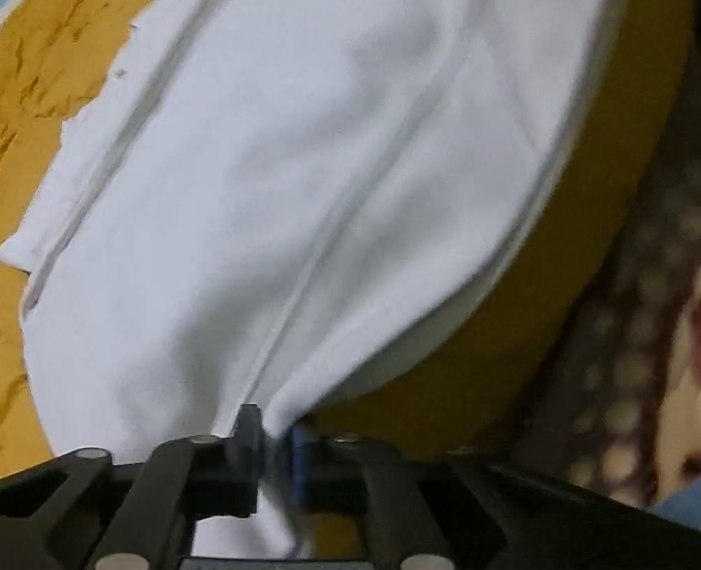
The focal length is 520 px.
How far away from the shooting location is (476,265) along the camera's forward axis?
146mm

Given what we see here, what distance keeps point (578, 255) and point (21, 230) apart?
50.7 cm

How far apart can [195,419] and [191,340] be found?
0.03 m

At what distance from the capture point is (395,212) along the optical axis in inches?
6.08

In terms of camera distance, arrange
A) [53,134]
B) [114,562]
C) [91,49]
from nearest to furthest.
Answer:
1. [114,562]
2. [53,134]
3. [91,49]

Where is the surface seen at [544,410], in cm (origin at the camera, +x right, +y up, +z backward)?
(9.0, -5.6, -22.0)

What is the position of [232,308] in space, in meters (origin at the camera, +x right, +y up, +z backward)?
(-0.037, -0.007, -0.160)

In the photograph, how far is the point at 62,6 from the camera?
1.17 meters

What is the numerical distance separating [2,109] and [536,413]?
1.53 metres

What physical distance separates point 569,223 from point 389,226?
0.337 feet

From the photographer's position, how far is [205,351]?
0.16 m

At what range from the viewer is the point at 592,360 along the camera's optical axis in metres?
0.22

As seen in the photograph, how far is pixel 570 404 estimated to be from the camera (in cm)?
21.4

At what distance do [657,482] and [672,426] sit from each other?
0.02 metres

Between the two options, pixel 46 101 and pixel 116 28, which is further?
pixel 46 101

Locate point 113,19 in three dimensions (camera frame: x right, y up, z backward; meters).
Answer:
(-0.388, 0.457, -0.726)

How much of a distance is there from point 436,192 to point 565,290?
0.340 feet

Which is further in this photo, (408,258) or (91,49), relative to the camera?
(91,49)

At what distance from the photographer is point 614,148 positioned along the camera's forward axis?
0.712ft

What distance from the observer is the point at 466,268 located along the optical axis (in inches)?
5.75

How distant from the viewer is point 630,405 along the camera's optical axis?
0.20 m

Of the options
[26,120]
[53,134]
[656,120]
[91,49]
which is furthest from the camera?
[26,120]

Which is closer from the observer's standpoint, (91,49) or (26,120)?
(91,49)
